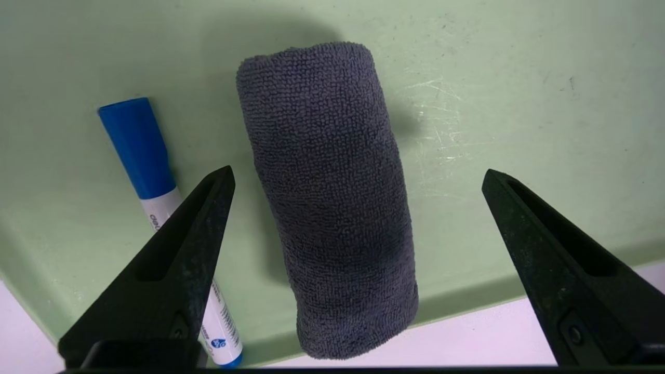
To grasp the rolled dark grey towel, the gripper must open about 51 millimeters.
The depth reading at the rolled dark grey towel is 112 millimeters.
